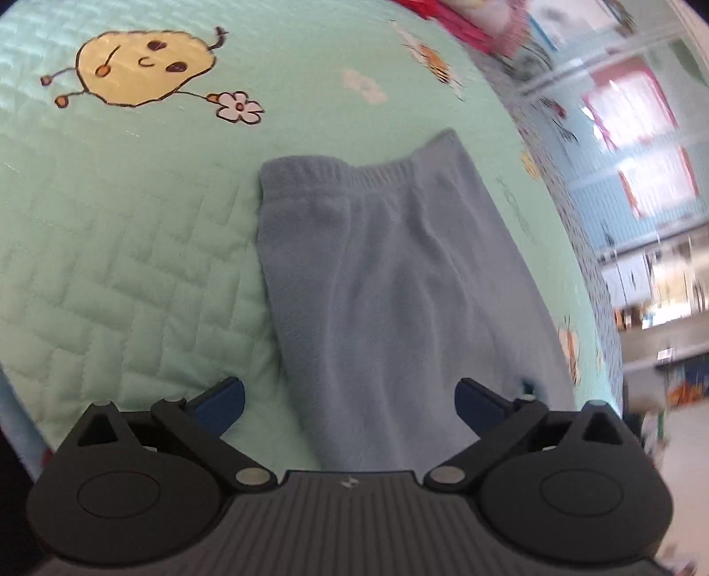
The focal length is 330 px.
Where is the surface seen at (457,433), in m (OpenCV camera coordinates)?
(0.073, 0.091, 0.204)

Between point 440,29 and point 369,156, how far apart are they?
2.122ft

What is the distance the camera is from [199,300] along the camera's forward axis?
0.125m

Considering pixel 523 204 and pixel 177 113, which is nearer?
pixel 177 113

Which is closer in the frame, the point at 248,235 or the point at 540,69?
the point at 248,235

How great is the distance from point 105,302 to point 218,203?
69 millimetres

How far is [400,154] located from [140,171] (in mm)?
208

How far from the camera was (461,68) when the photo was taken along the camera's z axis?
20.55 inches

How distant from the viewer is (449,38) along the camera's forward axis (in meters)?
0.583

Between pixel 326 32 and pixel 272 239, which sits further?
pixel 326 32

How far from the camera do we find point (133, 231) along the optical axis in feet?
0.362

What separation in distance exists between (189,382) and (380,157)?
0.207 metres

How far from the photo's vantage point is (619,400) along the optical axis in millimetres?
1006

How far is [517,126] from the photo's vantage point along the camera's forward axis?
0.720m

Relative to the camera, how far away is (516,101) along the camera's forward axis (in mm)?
939

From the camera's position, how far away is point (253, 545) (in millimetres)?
42

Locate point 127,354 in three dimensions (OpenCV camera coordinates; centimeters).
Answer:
(-8.1, 2.0, 10.0)
